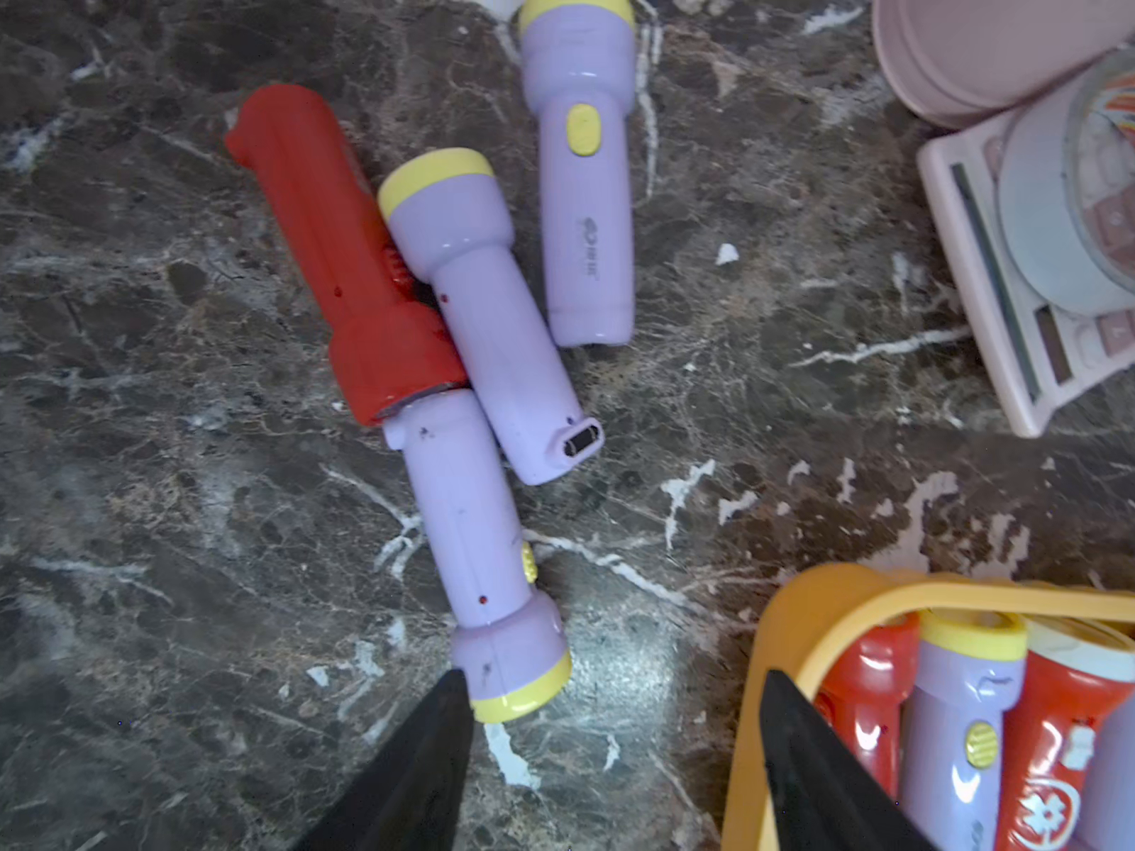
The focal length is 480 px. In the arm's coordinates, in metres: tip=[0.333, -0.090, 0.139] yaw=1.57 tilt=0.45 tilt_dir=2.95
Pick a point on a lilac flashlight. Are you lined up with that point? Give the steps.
Lilac flashlight: pixel (442, 205)
Where the gripper would land: (592, 528)
Error right in the picture ≈ -0.054 m
Error up in the picture ≈ 0.122 m
Picture right, in the arm's axes = (cos(yaw), sin(yaw)) = (cos(1.57), sin(1.57)) = (0.001, 1.000)
Picture up, in the arm's axes = (-sin(yaw), cos(yaw)) = (-1.000, 0.001)
Move = error right × picture right + error up × picture up = -0.054 × (0.001, 1.000) + 0.122 × (-1.000, 0.001) = (-0.122, -0.054) m
Goal = tip + move = (0.333, -0.090) + (-0.122, -0.054) = (0.211, -0.144) m
Length of the move = √((-0.122)² + (-0.054)²) = 0.133 m
Lined up (within 0.02 m)? 0.133 ≥ 0.02, so no
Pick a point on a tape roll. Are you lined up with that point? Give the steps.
Tape roll: pixel (1123, 164)
Where the gripper would land: (592, 528)
Error right in the picture ≈ 0.237 m
Error up in the picture ≈ 0.153 m
Picture right, in the arm's axes = (cos(yaw), sin(yaw)) = (cos(1.57), sin(1.57)) = (0.001, 1.000)
Picture up, in the arm's axes = (-sin(yaw), cos(yaw)) = (-1.000, 0.001)
Move = error right × picture right + error up × picture up = 0.237 × (0.001, 1.000) + 0.153 × (-1.000, 0.001) = (-0.153, 0.237) m
Goal = tip + move = (0.333, -0.090) + (-0.153, 0.237) = (0.180, 0.147) m
Length of the move = √((-0.153)² + 0.237²) = 0.282 m
Lined up (within 0.02 m)? 0.282 ≥ 0.02, so no
